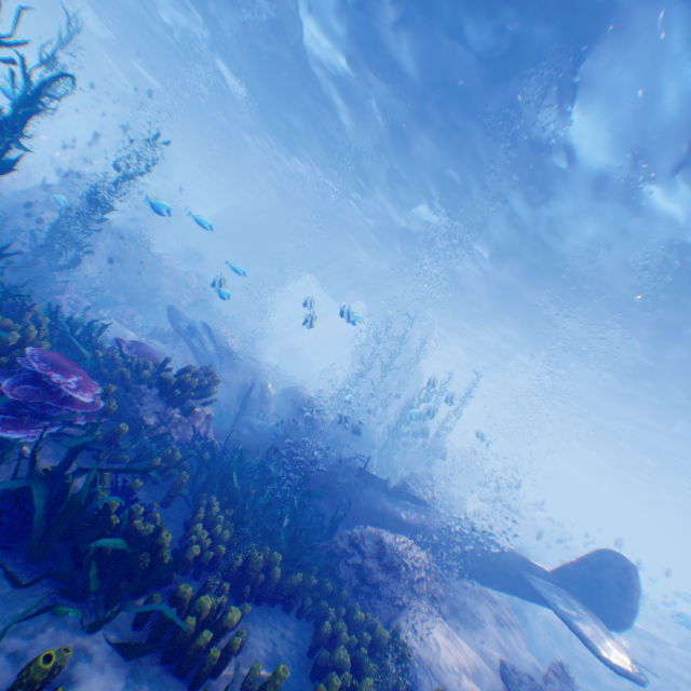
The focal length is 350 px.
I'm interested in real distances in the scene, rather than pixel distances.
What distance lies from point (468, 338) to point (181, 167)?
3796cm

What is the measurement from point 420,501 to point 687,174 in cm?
1103

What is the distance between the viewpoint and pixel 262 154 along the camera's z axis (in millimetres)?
23875

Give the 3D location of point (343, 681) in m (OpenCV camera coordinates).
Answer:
(-0.02, 3.64, 3.74)

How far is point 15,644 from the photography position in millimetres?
2861

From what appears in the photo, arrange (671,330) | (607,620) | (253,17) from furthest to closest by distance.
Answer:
(671,330) → (253,17) → (607,620)

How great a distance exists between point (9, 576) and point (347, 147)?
1863 cm

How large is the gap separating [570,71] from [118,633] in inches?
529

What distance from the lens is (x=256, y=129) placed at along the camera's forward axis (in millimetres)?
21125

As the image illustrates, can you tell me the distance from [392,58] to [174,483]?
13547 mm

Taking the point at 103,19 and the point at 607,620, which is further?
the point at 103,19

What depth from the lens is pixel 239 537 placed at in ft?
17.9

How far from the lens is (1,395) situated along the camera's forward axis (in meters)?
4.43

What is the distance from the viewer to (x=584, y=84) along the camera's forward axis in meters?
8.62

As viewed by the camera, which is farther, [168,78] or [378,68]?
[168,78]

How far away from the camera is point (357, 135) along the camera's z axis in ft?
51.7

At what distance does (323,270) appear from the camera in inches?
1305

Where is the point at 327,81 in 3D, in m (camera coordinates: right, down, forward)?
(-0.72, -10.63, 13.91)

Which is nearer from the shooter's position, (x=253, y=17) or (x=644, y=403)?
(x=253, y=17)

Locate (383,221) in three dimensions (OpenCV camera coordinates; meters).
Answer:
(2.41, -7.78, 21.73)

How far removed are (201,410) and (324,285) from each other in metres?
29.4

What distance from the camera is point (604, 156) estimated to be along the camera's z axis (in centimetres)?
987

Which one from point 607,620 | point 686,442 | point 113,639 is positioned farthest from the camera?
point 686,442
